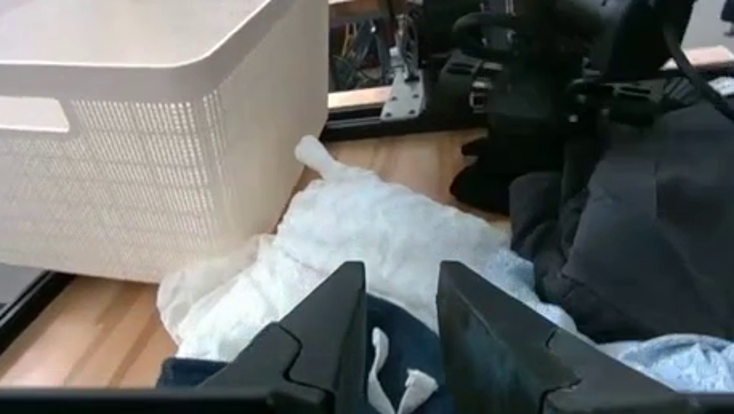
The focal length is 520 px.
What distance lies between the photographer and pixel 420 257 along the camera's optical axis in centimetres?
32.1

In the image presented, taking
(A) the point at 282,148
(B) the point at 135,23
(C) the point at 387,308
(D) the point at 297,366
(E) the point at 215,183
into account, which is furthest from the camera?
(B) the point at 135,23

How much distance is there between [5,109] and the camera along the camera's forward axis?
34.8cm

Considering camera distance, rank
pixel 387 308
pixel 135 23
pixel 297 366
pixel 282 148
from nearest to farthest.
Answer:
pixel 297 366 → pixel 387 308 → pixel 282 148 → pixel 135 23

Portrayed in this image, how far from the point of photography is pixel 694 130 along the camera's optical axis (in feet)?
1.258

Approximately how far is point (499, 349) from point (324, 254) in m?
0.268

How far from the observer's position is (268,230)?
0.484m

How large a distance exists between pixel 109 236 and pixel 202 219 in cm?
9.3

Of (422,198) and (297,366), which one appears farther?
(422,198)

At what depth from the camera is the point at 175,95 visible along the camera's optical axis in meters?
0.310

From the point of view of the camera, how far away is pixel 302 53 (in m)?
0.522

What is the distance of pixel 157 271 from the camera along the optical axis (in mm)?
440

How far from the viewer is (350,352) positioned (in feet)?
0.220

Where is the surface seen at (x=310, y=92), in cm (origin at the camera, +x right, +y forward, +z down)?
(-6.4, 57.3, -12.7)

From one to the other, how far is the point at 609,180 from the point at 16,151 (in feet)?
1.343

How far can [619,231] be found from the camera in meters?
0.283

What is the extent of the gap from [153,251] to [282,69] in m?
0.191

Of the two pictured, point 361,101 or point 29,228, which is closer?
point 29,228

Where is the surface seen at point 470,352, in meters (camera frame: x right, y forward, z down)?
(0.016, 0.081, 0.023)

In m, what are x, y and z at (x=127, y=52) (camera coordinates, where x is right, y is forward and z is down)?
(-0.306, 0.651, -0.198)

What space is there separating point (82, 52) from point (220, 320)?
1.400 ft

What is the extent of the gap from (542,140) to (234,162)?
11.37 inches
